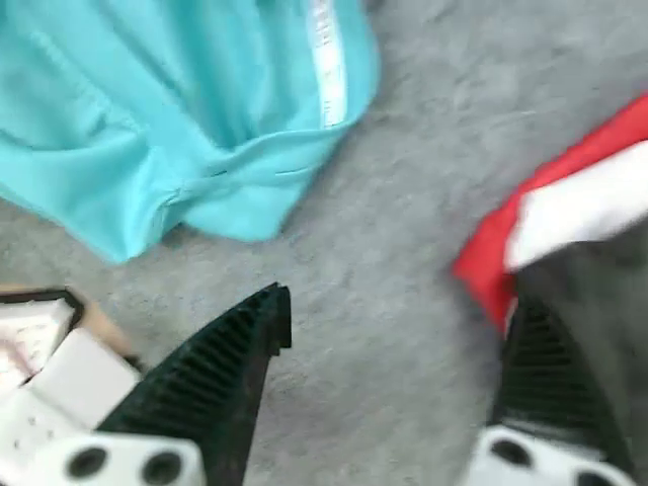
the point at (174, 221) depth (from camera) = 21.7 centimeters
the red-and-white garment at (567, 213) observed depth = 19.9 centimeters
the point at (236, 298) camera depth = 24.3 centimeters
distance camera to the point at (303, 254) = 23.5 centimeters
